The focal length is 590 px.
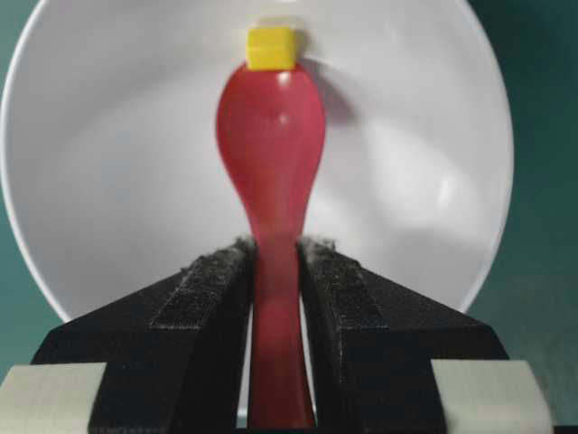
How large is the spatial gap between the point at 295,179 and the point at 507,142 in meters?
0.059

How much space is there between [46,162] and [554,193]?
7.06 inches

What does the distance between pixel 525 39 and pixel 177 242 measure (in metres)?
0.145

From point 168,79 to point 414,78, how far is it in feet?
0.289

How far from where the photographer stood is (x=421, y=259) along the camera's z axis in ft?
0.621

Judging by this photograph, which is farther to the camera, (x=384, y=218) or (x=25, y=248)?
(x=384, y=218)

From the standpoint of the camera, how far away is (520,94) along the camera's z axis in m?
0.211

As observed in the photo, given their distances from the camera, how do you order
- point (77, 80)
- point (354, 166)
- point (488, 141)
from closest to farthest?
1. point (488, 141)
2. point (77, 80)
3. point (354, 166)

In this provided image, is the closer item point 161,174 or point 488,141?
point 488,141

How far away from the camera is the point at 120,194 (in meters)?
0.210

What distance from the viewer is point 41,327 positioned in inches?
10.86

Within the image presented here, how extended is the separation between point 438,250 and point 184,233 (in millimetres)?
94

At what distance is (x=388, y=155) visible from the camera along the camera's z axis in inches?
8.15

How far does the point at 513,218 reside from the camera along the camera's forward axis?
0.222 meters

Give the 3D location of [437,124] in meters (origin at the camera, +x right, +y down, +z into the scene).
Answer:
(0.048, -0.032, 0.185)

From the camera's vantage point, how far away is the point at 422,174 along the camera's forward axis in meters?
0.196

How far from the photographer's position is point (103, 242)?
204 mm

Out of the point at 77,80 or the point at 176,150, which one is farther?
the point at 176,150

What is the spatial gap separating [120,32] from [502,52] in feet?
0.434

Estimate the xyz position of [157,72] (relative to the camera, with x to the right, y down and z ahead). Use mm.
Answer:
(-46, -55, 210)

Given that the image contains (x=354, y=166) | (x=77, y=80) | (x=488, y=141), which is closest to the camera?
(x=488, y=141)

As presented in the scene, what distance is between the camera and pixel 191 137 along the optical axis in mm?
223

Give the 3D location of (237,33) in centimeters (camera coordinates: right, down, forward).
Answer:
(-1.7, -6.7, 20.5)
